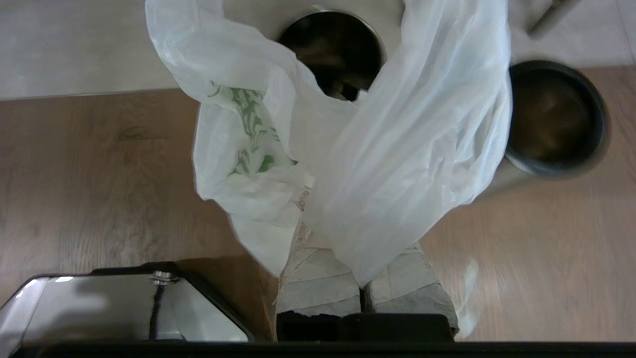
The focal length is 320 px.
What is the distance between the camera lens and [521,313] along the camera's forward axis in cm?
74.0

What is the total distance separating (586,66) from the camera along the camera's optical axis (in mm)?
887

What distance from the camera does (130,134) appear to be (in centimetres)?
80.8

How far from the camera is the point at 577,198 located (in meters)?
0.805

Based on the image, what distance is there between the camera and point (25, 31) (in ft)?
2.843

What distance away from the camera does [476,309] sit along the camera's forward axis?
0.739 metres

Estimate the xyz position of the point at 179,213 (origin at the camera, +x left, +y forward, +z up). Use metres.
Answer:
(0.333, 0.770, -0.084)

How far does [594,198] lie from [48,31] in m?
1.504

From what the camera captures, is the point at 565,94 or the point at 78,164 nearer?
the point at 565,94

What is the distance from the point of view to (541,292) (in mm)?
752

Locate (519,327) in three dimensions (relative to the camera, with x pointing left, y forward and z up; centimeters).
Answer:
(-46.5, 73.3, -34.7)

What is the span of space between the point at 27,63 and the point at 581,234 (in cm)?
148.7

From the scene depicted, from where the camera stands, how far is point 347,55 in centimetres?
60.5

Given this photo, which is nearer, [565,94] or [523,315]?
[565,94]

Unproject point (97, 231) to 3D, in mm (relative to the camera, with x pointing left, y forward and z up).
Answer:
(527, 761, -129)

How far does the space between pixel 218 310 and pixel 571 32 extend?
115.3 cm

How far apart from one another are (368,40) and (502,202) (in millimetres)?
530

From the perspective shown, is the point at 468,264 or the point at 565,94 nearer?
the point at 565,94

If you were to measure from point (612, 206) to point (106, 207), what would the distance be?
125.8cm

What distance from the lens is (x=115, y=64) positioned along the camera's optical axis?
0.850m

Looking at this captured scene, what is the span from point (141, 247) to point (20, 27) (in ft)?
2.296
